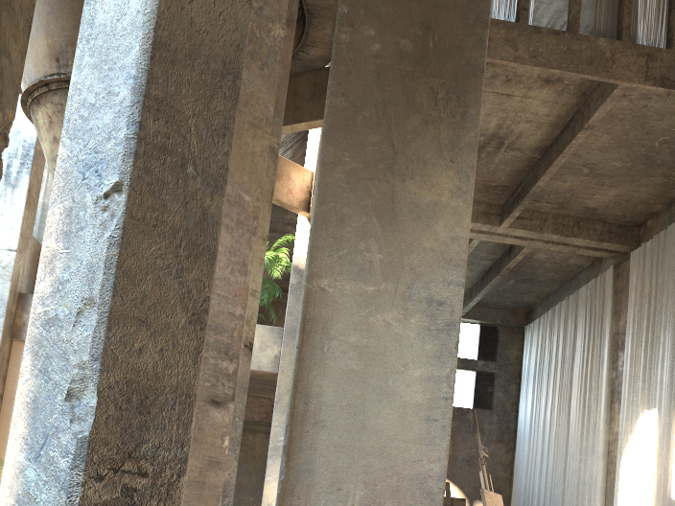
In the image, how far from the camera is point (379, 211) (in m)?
5.93

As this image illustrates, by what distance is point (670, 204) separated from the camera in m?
20.0

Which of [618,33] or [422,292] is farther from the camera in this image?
[618,33]

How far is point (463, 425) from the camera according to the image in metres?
29.2

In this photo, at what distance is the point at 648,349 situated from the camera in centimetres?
1920

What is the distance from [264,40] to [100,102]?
3.42 meters

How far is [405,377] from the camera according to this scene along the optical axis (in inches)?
220

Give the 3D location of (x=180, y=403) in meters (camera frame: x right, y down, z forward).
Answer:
(-0.39, 0.37, 2.06)

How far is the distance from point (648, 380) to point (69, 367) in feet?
61.8

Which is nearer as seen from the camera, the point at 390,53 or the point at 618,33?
the point at 390,53

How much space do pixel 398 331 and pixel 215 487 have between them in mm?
1692

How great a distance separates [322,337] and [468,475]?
24.6 m

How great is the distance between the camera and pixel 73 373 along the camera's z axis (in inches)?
75.9

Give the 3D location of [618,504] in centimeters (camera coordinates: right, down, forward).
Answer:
(670, 592, 1918)

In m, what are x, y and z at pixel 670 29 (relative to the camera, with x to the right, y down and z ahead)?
(5.61, -3.71, 14.83)

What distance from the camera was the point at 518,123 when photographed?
56.8ft

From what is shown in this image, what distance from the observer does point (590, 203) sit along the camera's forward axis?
2060 cm

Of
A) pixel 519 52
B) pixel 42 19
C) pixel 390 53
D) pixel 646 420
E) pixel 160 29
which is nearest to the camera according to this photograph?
pixel 160 29

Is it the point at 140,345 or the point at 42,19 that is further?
the point at 42,19

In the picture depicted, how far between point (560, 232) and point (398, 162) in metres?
16.2

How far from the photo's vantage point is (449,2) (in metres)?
6.44

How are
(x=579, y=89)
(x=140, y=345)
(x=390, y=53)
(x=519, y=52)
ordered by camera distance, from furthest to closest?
1. (x=579, y=89)
2. (x=519, y=52)
3. (x=390, y=53)
4. (x=140, y=345)

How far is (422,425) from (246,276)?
1543 millimetres
